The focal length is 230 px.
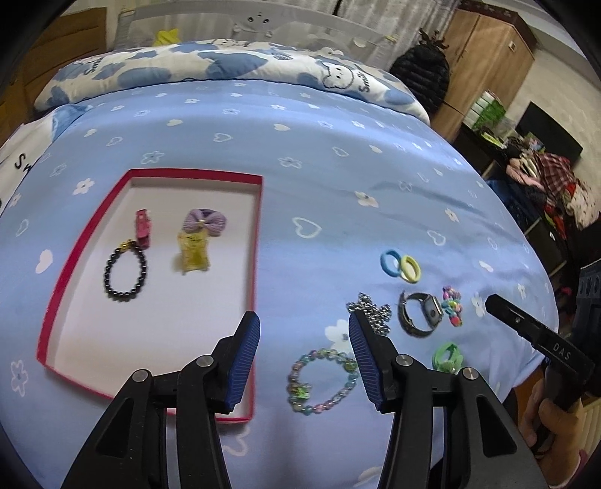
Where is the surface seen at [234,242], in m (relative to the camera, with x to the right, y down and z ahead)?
(-0.078, -0.017, 0.253)

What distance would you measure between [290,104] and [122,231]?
0.597 m

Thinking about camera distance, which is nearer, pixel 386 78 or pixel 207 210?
pixel 207 210

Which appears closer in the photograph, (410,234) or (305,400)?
(305,400)

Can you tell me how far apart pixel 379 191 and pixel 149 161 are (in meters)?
0.418

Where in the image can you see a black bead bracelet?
(126, 275)

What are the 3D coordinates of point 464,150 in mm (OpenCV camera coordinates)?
(1450, -968, 1545)

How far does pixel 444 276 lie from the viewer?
0.309 meters

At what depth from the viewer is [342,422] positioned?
0.532 ft

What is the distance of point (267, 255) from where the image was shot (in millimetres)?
256

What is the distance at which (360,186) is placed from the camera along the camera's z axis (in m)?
0.398

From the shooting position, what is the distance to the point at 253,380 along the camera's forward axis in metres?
0.161

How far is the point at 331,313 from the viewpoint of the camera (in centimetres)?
22.9

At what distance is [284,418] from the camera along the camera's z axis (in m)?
0.156

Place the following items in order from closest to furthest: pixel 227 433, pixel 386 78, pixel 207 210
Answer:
pixel 227 433, pixel 207 210, pixel 386 78

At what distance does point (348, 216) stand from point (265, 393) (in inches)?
10.34

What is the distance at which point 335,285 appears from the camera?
0.830ft

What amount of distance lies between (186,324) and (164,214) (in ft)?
0.501

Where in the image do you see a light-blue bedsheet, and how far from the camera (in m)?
[319, 158], 0.418 m

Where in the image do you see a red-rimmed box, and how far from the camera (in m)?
(231, 251), 0.246 m
